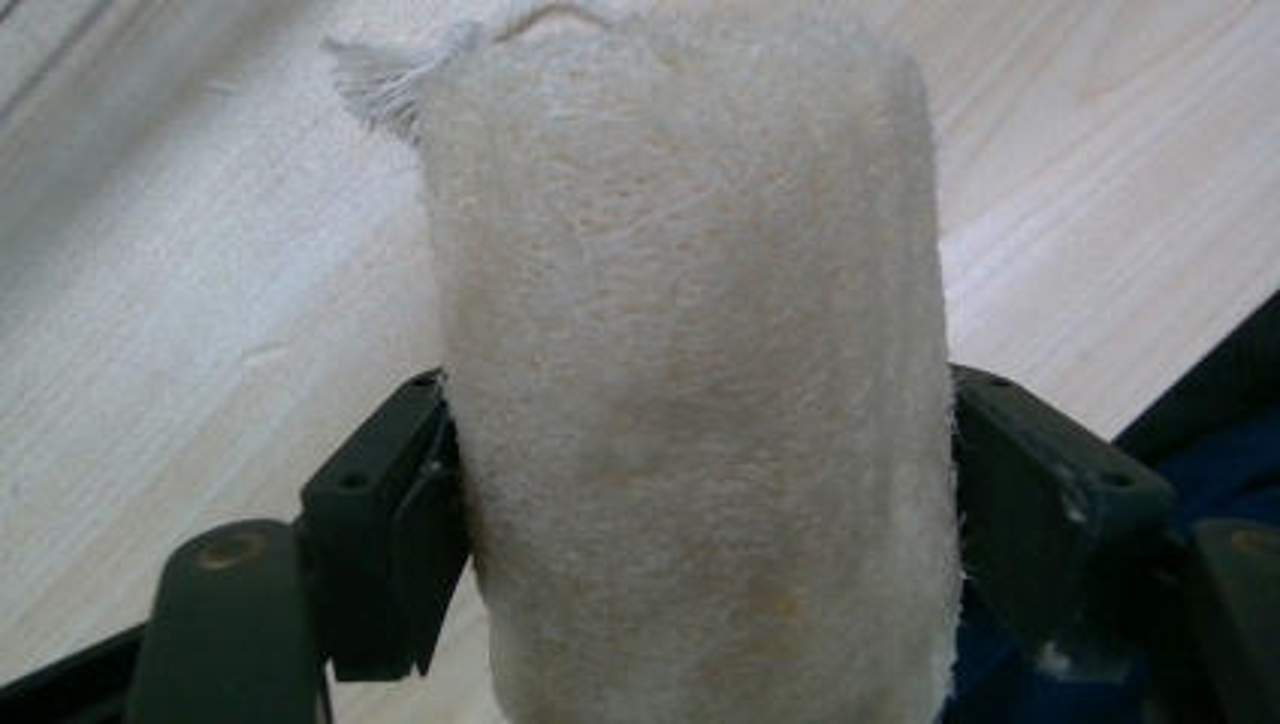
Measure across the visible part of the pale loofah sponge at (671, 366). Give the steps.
Physical size ≈ 5.8 cm
Edge pixels: (450, 382), (947, 347)
Apparent size = √((947 - 450)² + (382 - 347)²) = 498 px
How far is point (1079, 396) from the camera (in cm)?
15.0
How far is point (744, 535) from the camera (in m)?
0.068
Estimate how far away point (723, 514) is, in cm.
6.7
